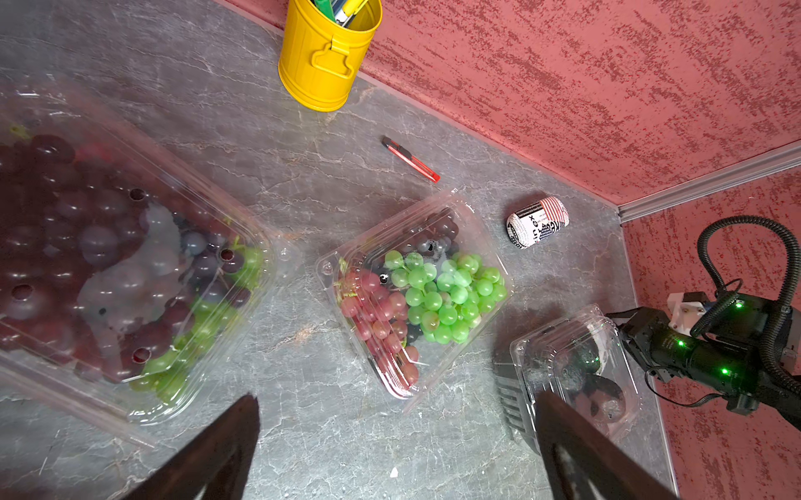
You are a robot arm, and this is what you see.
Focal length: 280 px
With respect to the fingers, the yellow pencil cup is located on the left.
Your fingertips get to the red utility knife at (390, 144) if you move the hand 1.0 cm left, 3.0 cm up and 35.5 cm forward.
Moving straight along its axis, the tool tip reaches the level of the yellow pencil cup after 27.7 cm.
